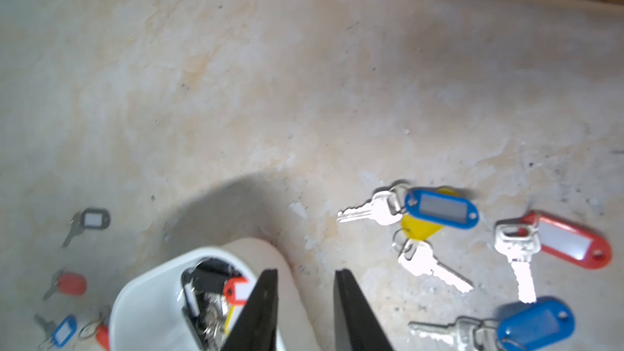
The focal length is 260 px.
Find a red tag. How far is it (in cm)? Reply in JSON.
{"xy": [570, 242], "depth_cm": 17.0}
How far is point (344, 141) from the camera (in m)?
0.223
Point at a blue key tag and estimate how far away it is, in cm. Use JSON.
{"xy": [541, 326], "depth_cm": 17.2}
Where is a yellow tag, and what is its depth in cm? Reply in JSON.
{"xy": [419, 230], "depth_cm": 19.9}
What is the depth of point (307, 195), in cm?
23.3
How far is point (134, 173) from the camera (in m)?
0.307
